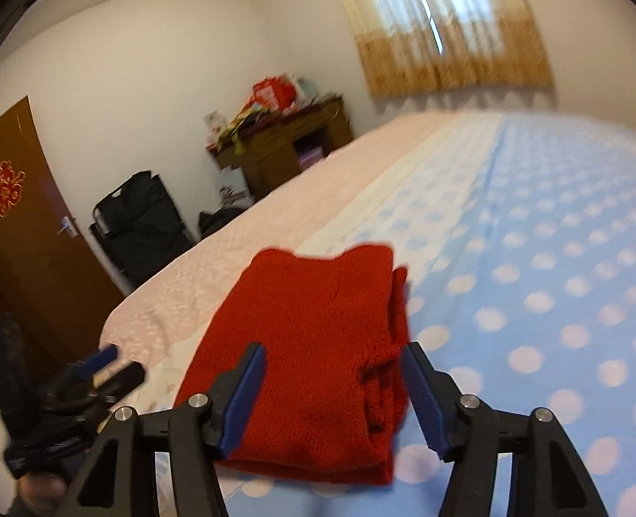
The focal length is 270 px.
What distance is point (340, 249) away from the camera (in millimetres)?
377

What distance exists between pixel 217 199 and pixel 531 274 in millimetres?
2259

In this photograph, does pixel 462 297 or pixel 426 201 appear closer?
pixel 462 297

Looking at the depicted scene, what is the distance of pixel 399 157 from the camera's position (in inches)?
25.58

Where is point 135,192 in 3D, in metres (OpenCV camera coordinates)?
(-1.246, -0.468, 1.512)

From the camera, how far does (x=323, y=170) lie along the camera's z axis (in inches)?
29.56

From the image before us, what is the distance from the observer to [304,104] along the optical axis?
2.130 m

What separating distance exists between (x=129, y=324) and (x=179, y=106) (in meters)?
2.007

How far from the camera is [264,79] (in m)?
2.071

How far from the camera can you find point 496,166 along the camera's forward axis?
444 millimetres

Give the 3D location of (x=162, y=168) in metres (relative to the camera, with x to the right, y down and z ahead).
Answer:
(-1.164, -0.691, 1.726)

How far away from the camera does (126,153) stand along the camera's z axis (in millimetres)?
1488

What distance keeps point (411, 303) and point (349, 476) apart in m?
0.169

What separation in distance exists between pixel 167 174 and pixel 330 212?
5.954 feet

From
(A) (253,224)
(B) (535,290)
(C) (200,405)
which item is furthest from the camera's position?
(A) (253,224)

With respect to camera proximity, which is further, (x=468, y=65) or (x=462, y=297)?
(x=468, y=65)

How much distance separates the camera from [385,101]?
6.832ft

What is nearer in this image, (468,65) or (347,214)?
(347,214)

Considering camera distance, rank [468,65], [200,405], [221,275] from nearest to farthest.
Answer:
[200,405]
[221,275]
[468,65]

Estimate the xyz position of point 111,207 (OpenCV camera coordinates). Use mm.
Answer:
(-1379, -362, 1412)

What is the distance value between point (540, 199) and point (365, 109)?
233.2 cm

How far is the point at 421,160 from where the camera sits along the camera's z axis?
0.584 meters
